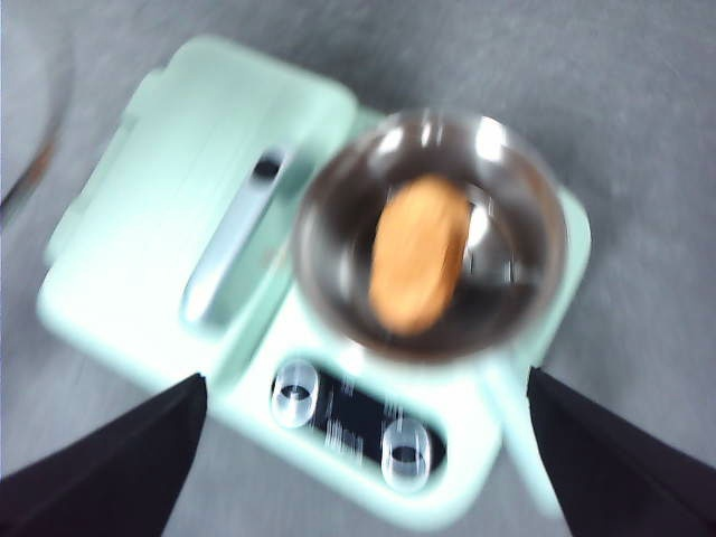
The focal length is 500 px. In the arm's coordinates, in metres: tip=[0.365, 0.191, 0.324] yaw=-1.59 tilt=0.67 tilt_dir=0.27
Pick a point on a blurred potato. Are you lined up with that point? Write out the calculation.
Blurred potato: at (417, 253)
Where the gripper would land if it went straight down: (442, 400)
Offset right in the picture ≈ -0.004 m
Offset up in the picture ≈ 0.078 m
Picture right, in the arm's axes = (cos(yaw), sin(yaw)) = (cos(-1.59), sin(-1.59)) = (-0.019, -1.000)
Picture up, in the arm's axes = (-sin(yaw), cos(yaw)) = (1.000, -0.019)
Move = offset right × picture right + offset up × picture up = -0.004 × (-0.019, -1.000) + 0.078 × (1.000, -0.019) = (0.078, 0.003) m
New position = tip + move = (0.365, 0.191) + (0.078, 0.003) = (0.443, 0.194) m
Length of the move = √(0.078² + 0.003²) = 0.078 m
Lined up (within 0.02 m)? 0.078 ≥ 0.02, so no
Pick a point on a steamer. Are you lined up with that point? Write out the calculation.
Steamer: at (336, 241)
Where the gripper would land if it went straight down: (442, 400)
Offset right in the picture ≈ -0.051 m
Offset up in the picture ≈ 0.087 m
Picture right, in the arm's axes = (cos(yaw), sin(yaw)) = (cos(-1.59), sin(-1.59)) = (-0.019, -1.000)
Picture up, in the arm's axes = (-sin(yaw), cos(yaw)) = (1.000, -0.019)
Move = offset right × picture right + offset up × picture up = -0.051 × (-0.019, -1.000) + 0.087 × (1.000, -0.019) = (0.088, 0.049) m
New position = tip + move = (0.365, 0.191) + (0.088, 0.049) = (0.453, 0.240) m
Length of the move = √(0.088² + 0.049²) = 0.101 m
Lined up (within 0.02 m)? 0.101 ≥ 0.02, so no
